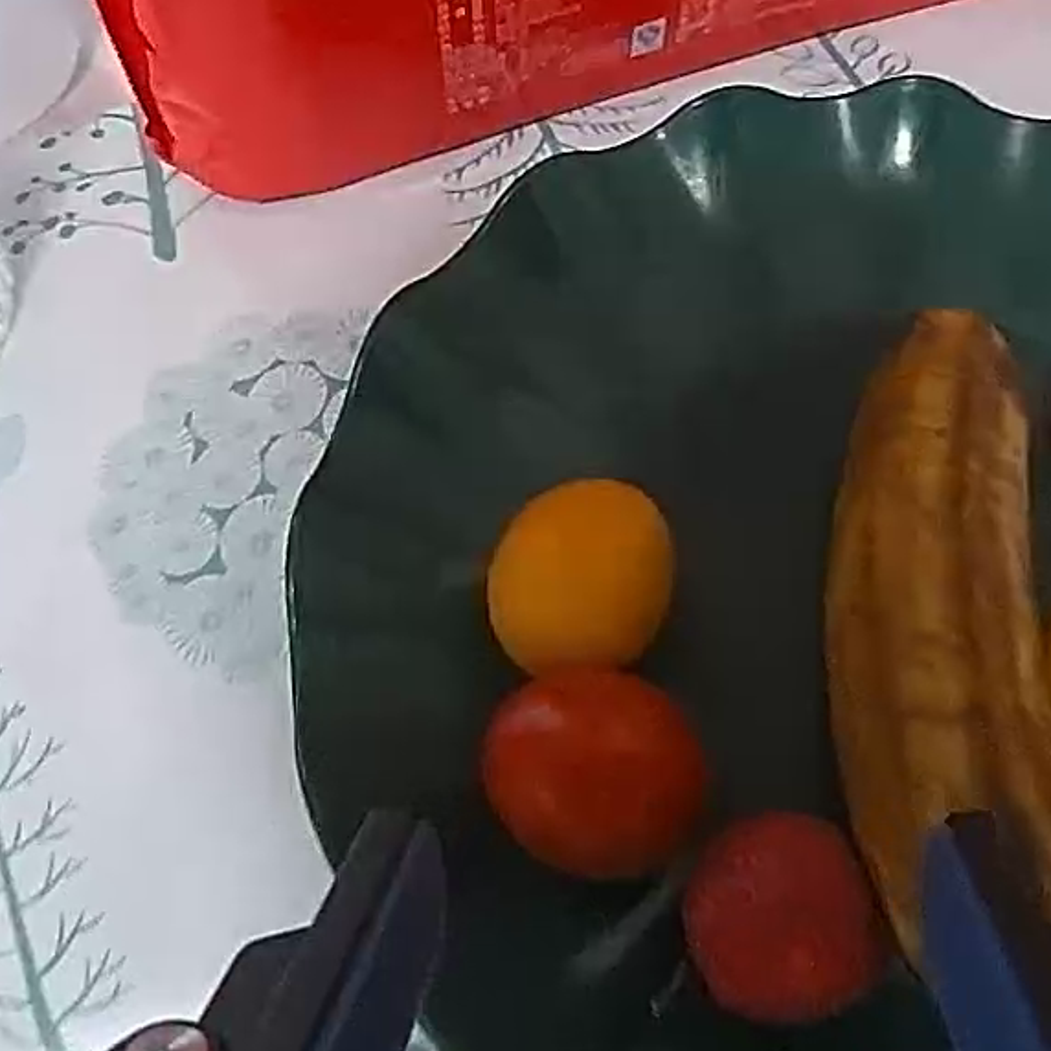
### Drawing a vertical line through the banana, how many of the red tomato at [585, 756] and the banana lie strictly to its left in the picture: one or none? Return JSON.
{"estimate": "one"}

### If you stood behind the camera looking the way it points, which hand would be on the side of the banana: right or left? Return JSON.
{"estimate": "right"}

